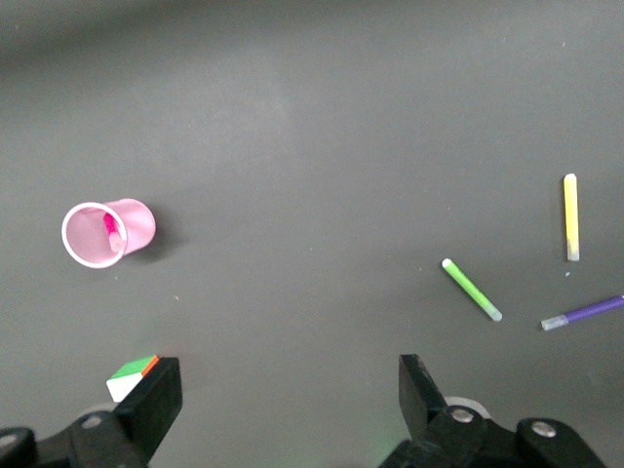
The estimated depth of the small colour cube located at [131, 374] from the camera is 23.4 in.
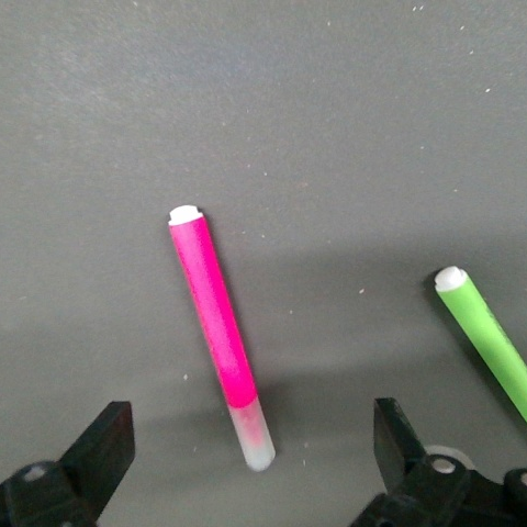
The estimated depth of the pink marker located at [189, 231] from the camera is 7.1 in.
